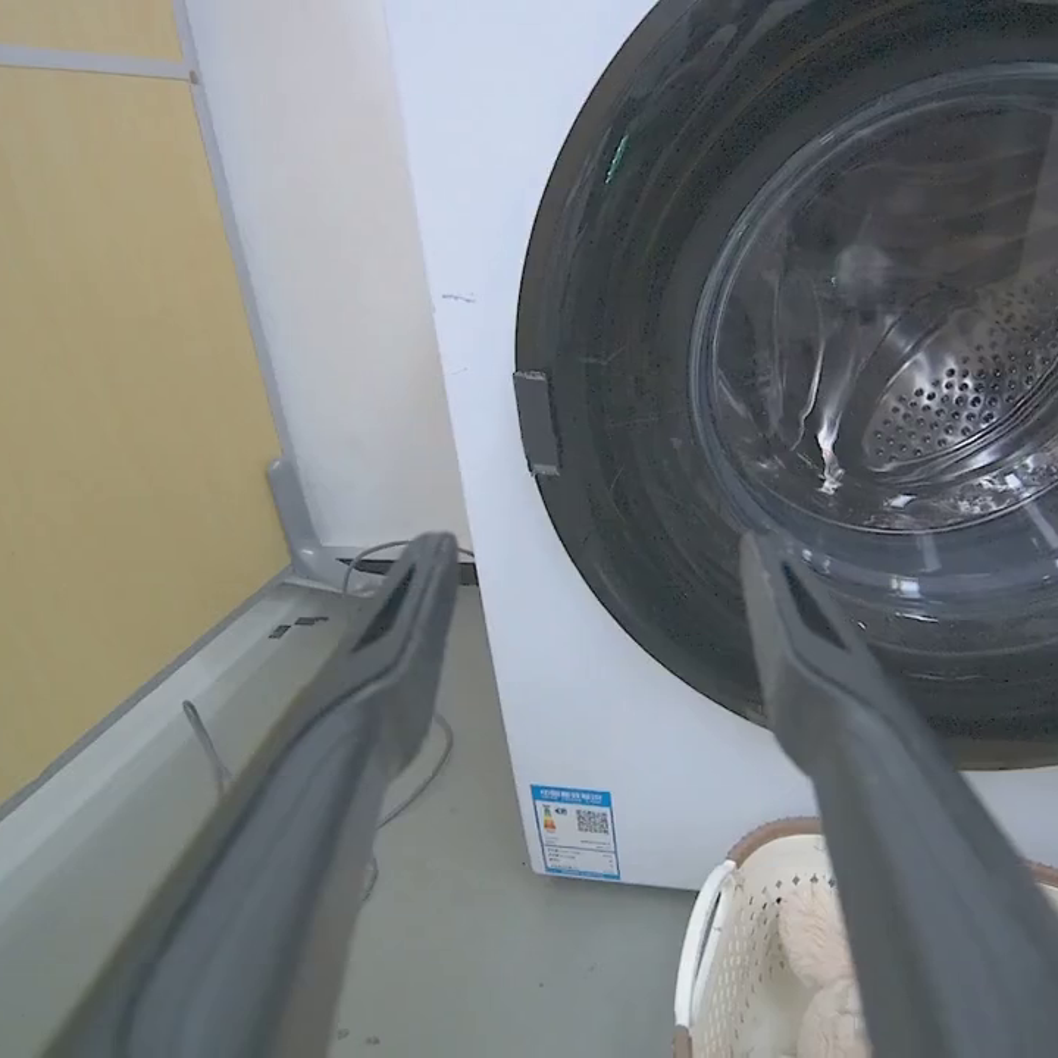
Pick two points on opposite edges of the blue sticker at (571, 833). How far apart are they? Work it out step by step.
Physical size: about 6.9 cm
Edge pixels: (539, 837), (615, 828)
Apparent size = sqrt((615 - 539)^2 + (837 - 828)^2) = 77 px
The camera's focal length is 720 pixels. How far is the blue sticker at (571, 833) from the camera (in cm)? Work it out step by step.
Distance = focal length * physical size / apparent size = 720 * 6.9 / 77 = 64.5 cm
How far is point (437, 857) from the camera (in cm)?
72.1
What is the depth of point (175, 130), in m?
0.881
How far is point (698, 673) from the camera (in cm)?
47.1
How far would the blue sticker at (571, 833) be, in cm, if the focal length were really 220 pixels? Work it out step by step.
Distance = focal length * physical size / apparent size = 220 * 6.9 / 77 = 19.7 cm
